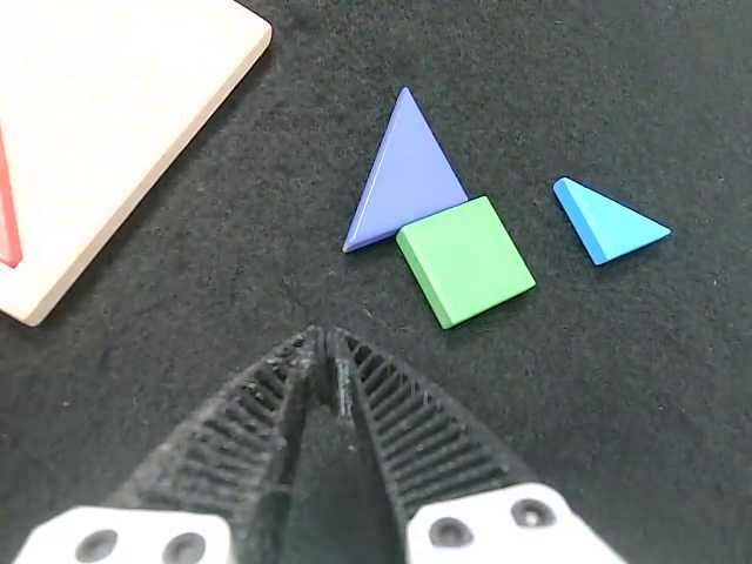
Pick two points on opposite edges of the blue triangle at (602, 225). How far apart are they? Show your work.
Physical size ≈ 2.3 cm
Edges: (588, 255), (615, 201)
Size in the image = √((615 − 588)² + (255 − 201)²) = 60 px
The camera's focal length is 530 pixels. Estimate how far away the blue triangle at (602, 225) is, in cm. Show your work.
Distance from the camera = focal length × physical size / size in the image = 530 × 2.3 / 60 = 20.3 cm
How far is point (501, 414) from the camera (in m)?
0.169
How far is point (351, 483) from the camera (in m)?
0.151
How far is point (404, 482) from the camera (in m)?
0.088
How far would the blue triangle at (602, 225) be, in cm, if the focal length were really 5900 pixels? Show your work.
Distance from the camera = focal length × physical size / size in the image = 5900 × 2.3 / 60 = 226.2 cm
